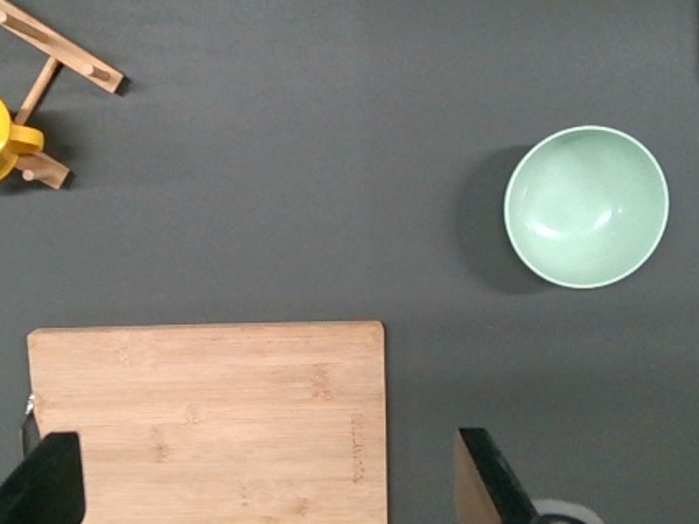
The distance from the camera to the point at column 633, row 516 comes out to 25.3 in.
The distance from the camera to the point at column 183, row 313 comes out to 23.4 in.
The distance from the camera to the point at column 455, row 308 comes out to 23.7 in.
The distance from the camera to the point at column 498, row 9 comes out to 22.1 in.
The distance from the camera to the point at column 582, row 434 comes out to 24.7 in.
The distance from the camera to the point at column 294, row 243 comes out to 23.1 in.
